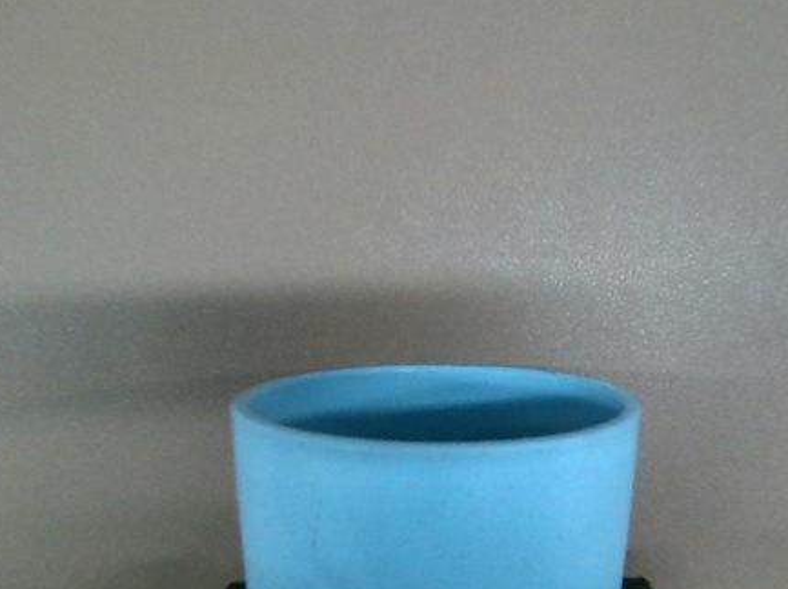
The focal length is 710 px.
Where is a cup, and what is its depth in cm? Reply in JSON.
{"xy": [435, 511], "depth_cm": 10.5}
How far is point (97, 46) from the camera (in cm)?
17.0
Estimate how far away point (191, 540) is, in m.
0.17
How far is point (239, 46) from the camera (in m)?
0.17
